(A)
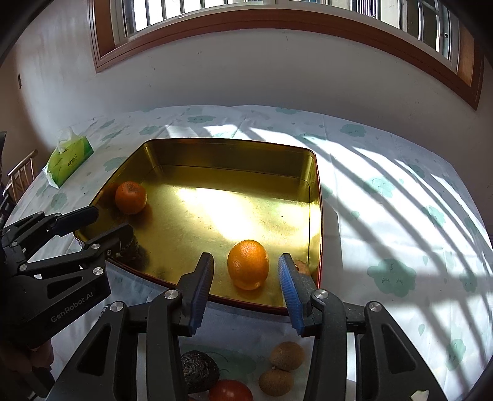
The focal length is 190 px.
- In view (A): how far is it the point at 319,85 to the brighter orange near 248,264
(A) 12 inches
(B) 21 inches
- B
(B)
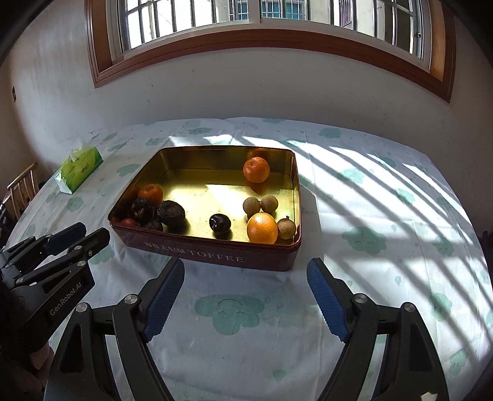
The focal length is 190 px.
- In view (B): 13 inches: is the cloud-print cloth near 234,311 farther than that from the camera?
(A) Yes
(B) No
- B
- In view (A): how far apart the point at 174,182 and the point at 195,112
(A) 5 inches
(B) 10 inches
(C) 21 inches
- B
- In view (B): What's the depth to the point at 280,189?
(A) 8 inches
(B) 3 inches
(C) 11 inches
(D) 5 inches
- C
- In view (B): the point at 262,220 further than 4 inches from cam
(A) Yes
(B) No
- A
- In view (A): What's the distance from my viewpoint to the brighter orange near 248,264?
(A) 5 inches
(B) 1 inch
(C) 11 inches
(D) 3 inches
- A
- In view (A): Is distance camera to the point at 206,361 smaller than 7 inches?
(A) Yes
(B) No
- A
